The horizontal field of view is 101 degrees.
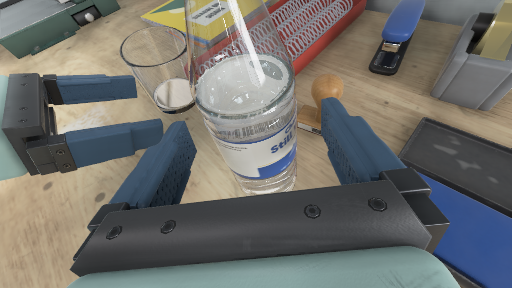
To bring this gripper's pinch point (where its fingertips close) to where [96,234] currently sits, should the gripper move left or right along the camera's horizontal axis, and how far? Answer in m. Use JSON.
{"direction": "left", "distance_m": 0.049}

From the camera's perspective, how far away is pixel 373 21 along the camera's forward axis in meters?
0.382

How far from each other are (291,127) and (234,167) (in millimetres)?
54

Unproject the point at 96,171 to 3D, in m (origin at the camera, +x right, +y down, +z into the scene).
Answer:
(-0.213, 0.037, 0.281)

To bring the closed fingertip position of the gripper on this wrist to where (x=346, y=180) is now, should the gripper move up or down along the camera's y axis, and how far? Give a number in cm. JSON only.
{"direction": "down", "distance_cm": 3.1}

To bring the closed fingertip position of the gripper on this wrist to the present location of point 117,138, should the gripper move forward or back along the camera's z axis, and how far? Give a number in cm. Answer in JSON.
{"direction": "forward", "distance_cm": 3.1}

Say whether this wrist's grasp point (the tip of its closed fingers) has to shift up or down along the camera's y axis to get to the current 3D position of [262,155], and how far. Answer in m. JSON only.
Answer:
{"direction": "down", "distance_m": 0.020}

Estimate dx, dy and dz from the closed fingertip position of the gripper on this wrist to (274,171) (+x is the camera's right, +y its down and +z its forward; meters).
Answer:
(0.015, 0.033, 0.008)

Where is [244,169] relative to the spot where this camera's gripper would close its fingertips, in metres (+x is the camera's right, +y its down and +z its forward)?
(-0.007, 0.031, 0.003)

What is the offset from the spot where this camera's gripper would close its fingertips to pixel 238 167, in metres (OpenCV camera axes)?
(-0.012, 0.030, 0.003)

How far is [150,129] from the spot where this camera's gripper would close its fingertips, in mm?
111

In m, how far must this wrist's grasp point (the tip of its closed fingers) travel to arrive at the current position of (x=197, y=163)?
0.135

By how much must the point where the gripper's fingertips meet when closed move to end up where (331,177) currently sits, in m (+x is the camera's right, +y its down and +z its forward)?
(0.081, 0.048, 0.070)

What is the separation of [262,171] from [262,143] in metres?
0.034

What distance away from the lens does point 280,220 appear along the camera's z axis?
0.194 feet

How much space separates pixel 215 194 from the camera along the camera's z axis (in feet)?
0.766

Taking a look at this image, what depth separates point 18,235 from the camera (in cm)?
24.4

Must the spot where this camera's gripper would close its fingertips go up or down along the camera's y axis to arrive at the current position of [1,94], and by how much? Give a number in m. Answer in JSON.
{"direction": "up", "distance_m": 0.028}

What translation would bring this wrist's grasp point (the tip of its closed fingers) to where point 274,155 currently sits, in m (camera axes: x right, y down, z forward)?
(0.014, 0.020, -0.009)

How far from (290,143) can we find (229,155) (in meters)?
0.044
